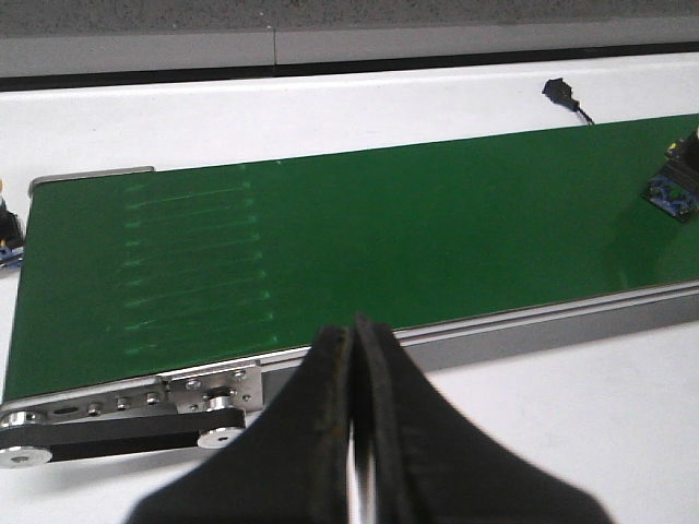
Query: Camera distance of the spot at pixel 596,400? (Unit: metres) Just the number.
Result: 0.369
Query: the depth at the spot at pixel 237,87? (Unit: metres) Just the number.
Result: 0.537
Query: What is the depth value of the spot at pixel 436,110? (Unit: metres) Just the number.
Result: 0.538
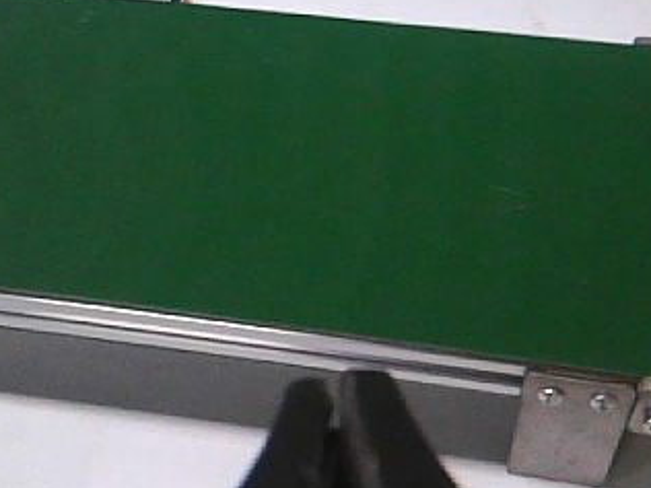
Query: Camera distance of the spot at pixel 316,400? (Unit: metres) Just the number.
Result: 0.106
Query: the depth at the spot at pixel 143,64? (Unit: metres) Just the number.
Result: 0.396
Query: What is the depth value of the spot at pixel 643,149? (Unit: metres) Just the number.
Result: 0.361
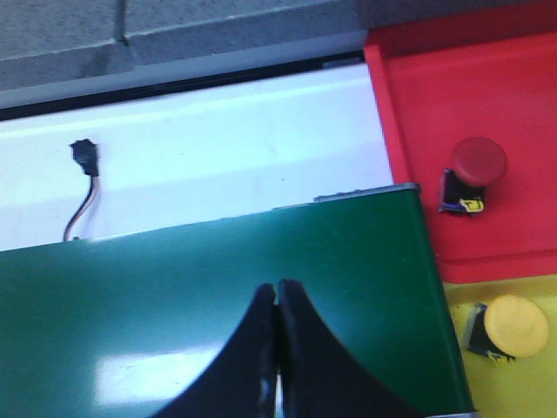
Query: Camera distance of the spot at pixel 443,99? (Unit: metres) Just the number.
Result: 0.414
Query: the depth at the spot at pixel 43,228? (Unit: metres) Just the number.
Result: 0.421
Query: What is the depth value of the spot at pixel 305,392? (Unit: metres) Just the number.
Result: 0.066
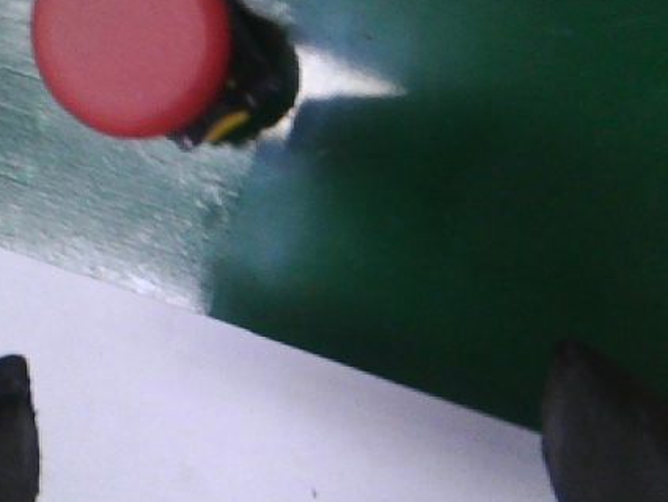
Query: Camera distance of the spot at pixel 183,65? (Unit: metres) Just the number.
Result: 0.130
Query: the depth at the spot at pixel 568,115? (Unit: metres) Just the number.
Result: 0.212
Query: What is the depth value of the spot at pixel 484,403? (Unit: metres) Just the number.
Result: 0.226
